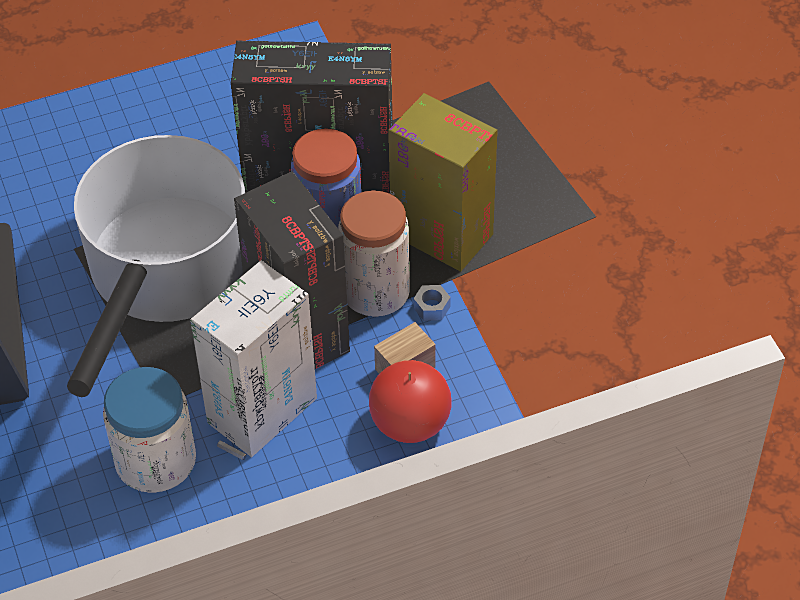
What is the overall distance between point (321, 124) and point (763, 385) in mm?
749

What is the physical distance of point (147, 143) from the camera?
6.372 ft

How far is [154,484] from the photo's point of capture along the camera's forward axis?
1.77 m

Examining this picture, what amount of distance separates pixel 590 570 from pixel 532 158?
30.46 inches

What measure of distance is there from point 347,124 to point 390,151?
50 millimetres

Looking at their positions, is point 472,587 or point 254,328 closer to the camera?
point 472,587

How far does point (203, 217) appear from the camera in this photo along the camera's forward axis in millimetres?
1992

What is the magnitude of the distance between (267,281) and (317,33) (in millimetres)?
520

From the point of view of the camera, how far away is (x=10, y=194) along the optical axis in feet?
6.63

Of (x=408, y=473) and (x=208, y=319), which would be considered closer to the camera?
(x=408, y=473)

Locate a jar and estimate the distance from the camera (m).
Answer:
(375,253), 1.828 m

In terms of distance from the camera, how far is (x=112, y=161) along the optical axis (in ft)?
6.35

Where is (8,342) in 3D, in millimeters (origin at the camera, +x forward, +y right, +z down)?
(1886, -389, 42)

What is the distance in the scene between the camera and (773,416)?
269.2 cm

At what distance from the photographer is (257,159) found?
1.92m

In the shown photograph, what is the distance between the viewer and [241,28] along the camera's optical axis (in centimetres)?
318.4

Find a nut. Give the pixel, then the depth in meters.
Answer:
(432, 295), 1.921 meters

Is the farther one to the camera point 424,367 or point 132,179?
point 132,179

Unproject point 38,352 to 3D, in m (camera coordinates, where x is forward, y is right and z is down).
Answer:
(1.893, -0.360, 0.052)
